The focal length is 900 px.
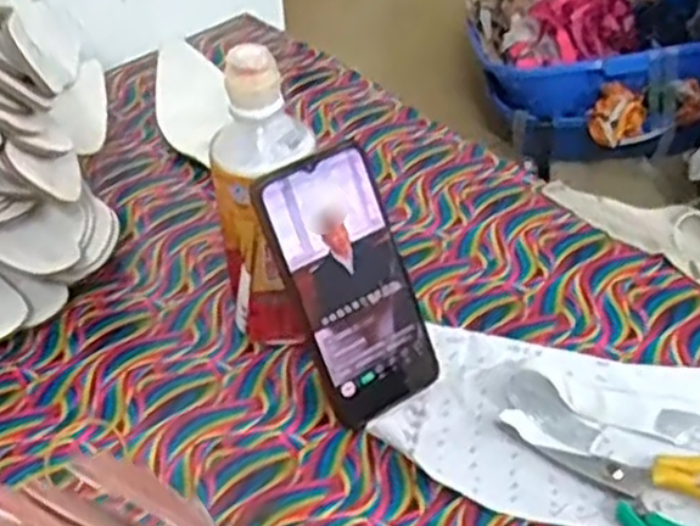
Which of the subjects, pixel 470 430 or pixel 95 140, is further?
pixel 95 140

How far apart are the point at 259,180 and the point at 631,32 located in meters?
1.587

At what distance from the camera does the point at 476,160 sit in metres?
0.766

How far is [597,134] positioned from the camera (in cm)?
180.9

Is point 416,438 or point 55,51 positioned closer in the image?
point 416,438

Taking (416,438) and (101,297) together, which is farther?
(101,297)

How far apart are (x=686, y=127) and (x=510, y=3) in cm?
45.3

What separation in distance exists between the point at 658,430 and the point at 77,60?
546 millimetres

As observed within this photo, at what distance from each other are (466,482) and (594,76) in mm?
1421

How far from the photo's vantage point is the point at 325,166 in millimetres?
526

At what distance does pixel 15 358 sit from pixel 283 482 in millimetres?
220

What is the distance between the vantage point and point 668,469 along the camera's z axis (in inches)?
20.00

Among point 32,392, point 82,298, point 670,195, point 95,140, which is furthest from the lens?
point 670,195

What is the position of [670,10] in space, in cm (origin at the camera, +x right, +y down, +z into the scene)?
(69.6, -54.9, 196.1)

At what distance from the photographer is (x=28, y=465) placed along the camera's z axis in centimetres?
54.4

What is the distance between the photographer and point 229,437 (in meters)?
0.553

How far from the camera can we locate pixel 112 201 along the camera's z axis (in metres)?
0.756

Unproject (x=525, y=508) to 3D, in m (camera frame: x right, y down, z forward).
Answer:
(0.099, 0.139, 0.506)

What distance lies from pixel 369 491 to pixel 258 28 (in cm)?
59.8

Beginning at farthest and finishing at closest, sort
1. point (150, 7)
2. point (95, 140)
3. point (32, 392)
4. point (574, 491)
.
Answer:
point (150, 7), point (95, 140), point (32, 392), point (574, 491)

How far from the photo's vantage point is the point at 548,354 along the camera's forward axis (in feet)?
1.932

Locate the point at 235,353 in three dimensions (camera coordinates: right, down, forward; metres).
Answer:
(-0.078, 0.062, 0.607)

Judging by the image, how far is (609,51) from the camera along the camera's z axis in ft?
6.208
